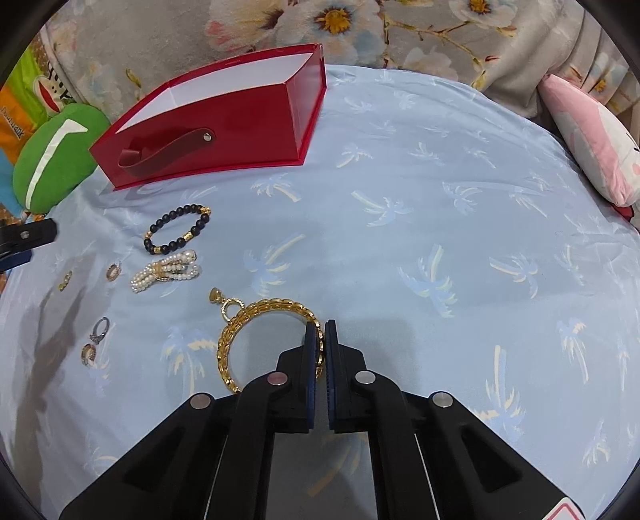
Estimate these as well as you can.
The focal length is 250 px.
- Say whether the red box at column 224, row 132 sits closer to the lens than the point at column 303, row 478 does. Write 1 for yes and 0 for no.
- 0
